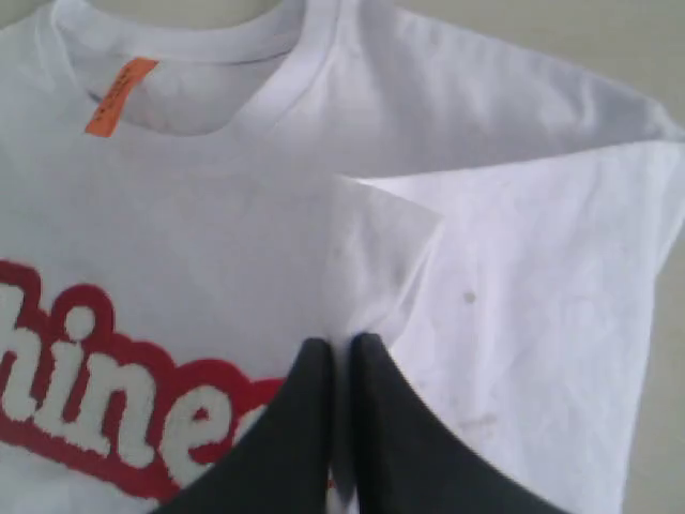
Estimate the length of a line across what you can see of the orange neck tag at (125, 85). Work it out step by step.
Real size: about 5.3 cm
Edge pixels: (95, 135), (144, 57)
Apparent size = sqrt((144 - 95)^2 + (135 - 57)^2) = 92 px
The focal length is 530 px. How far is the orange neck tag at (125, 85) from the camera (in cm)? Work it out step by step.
Depth = focal length * real size / apparent size = 530 * 5.3 / 92 = 30.5 cm
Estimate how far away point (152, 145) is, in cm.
28.4
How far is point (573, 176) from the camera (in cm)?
22.2
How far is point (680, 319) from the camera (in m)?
0.204
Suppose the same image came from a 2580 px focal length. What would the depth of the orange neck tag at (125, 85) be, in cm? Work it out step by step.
Depth = focal length * real size / apparent size = 2580 * 5.3 / 92 = 148.6 cm
